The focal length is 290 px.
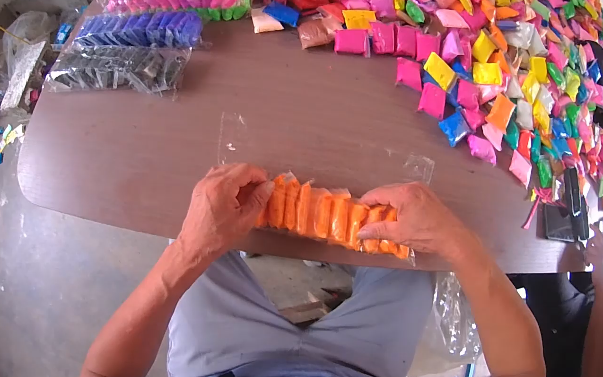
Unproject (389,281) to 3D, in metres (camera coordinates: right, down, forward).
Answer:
(0.178, 0.185, 0.543)

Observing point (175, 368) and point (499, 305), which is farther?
point (175, 368)

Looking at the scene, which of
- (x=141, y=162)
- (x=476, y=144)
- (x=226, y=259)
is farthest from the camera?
(x=226, y=259)

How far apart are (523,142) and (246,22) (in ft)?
1.944

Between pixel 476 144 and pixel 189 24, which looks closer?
pixel 189 24

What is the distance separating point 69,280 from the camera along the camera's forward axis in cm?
84.8

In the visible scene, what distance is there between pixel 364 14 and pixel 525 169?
1.414 ft

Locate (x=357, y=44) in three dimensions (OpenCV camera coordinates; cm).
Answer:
(9.8, -24.6, 44.8)

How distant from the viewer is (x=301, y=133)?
0.415 m

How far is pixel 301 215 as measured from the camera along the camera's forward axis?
13.72 inches

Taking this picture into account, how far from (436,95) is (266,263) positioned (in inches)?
31.69

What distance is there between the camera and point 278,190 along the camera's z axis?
34.6 cm

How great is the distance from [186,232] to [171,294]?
73mm

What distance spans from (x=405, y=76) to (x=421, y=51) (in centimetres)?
8.0

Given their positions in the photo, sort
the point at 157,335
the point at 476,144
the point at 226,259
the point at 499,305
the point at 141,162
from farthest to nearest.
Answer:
the point at 226,259, the point at 476,144, the point at 141,162, the point at 157,335, the point at 499,305

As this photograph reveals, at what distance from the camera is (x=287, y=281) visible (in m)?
0.997

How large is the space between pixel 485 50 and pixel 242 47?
463mm

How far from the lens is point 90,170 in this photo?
365 mm

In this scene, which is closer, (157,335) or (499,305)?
(499,305)

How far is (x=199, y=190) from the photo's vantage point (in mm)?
300

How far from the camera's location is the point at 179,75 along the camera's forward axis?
1.308ft

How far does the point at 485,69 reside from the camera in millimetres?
432

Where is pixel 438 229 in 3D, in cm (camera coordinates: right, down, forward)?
(15.0, 4.4, 29.1)
